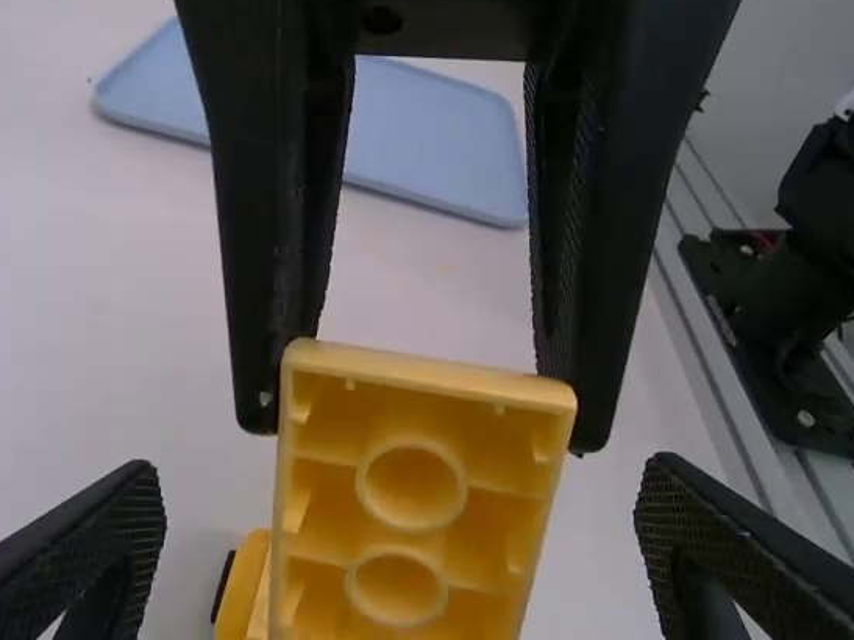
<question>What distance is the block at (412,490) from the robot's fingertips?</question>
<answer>Approx. 0.9 inches</answer>
